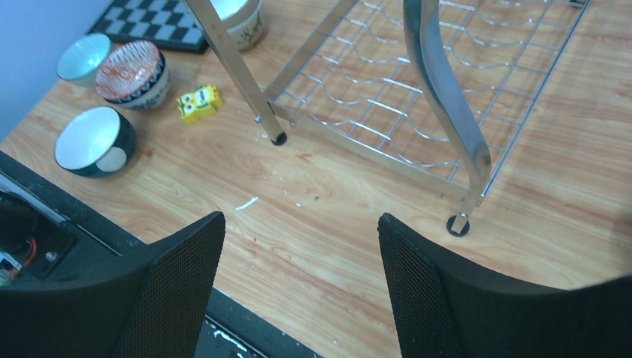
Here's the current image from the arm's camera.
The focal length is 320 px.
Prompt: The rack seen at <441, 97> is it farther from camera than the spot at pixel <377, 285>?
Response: no

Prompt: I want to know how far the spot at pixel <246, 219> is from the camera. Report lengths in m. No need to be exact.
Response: 0.42 metres

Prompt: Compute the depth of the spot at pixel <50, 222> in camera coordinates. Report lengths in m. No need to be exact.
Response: 0.48 metres

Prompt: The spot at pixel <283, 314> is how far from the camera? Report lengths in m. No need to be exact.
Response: 0.36 metres

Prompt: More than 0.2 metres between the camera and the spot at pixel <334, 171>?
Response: yes

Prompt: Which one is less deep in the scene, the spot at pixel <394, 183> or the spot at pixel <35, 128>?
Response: the spot at pixel <394, 183>

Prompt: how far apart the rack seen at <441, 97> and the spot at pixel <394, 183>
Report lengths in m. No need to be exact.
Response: 0.22 metres

